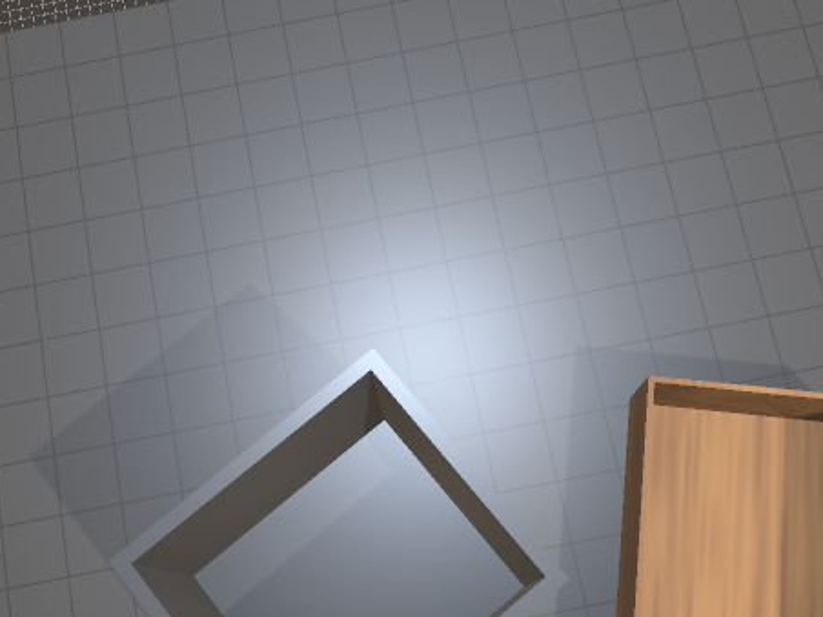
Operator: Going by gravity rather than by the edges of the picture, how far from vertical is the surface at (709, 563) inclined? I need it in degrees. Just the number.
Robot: 90
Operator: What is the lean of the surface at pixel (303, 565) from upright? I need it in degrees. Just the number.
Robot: 90
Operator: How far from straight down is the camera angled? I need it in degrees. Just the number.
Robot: 16
